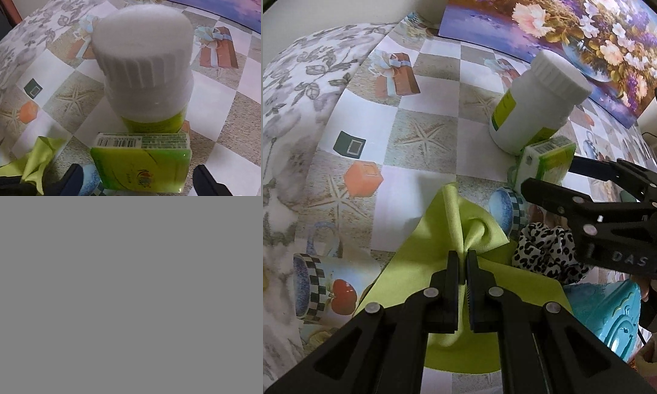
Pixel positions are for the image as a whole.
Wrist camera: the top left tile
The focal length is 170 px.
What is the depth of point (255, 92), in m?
0.157
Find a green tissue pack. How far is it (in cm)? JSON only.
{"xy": [141, 164], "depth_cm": 10.4}
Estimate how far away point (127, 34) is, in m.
0.069
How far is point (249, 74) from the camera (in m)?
0.168
